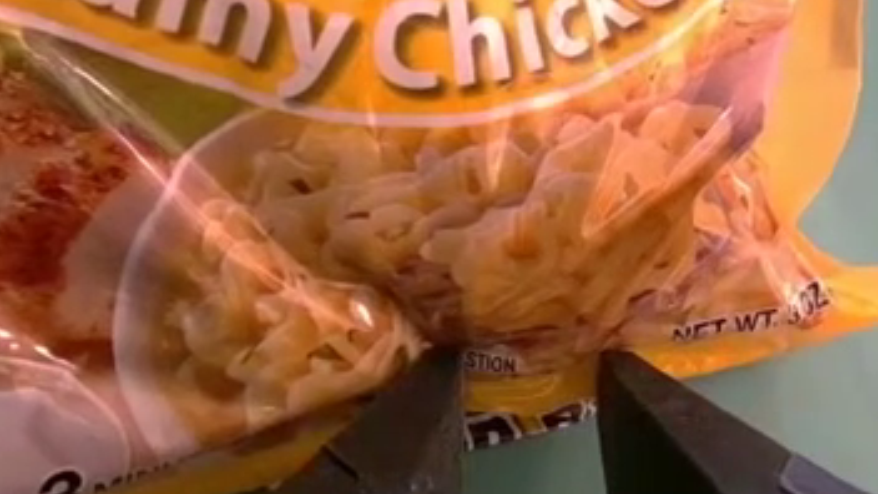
The arm's lateral step to align the jaws with the packet at (283, 96) is 3cm to the left.
Judging by the wrist camera, the tool tip reaches alignment with the packet at (283, 96) by moving up.
